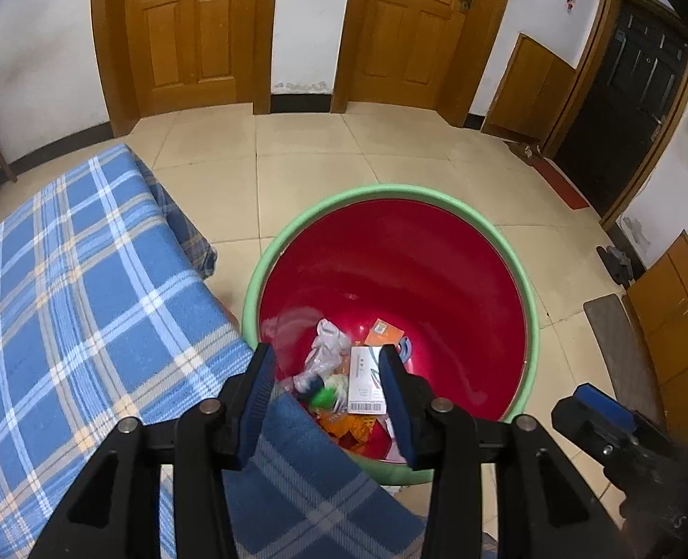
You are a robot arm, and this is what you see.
<question>In three-dimensional space, how far apart are the red bin @ (x=529, y=304) and the spot at (x=432, y=357)? Report lengths in inches. Use a full sentence.</question>
<answer>The distance from the red bin @ (x=529, y=304) to the spot at (x=432, y=357) is 8.3 inches.</answer>
<question>What's the camera's distance to the red bin @ (x=529, y=304)? Report lengths in inches. Use a full sentence.</question>
<answer>The estimated depth of the red bin @ (x=529, y=304) from the camera is 8.5 inches.</answer>
<question>How far is the white carton @ (x=367, y=379) from me, looking through this camera? Report lengths in inches. Use a full sentence.</question>
<answer>Along the camera's viewing axis, the white carton @ (x=367, y=379) is 13.8 inches out.</answer>
<question>What's the range from the camera to the spot at (x=432, y=357)? Report lengths in inches. Use a full sentence.</question>
<answer>The distance from the camera to the spot at (x=432, y=357) comes out to 15.9 inches.</answer>
<question>I'd like the distance from the camera to the spot at (x=554, y=325). Report lengths in inches. Use a full sentence.</question>
<answer>From where the picture was taken, the spot at (x=554, y=325) is about 35.4 inches away.</answer>
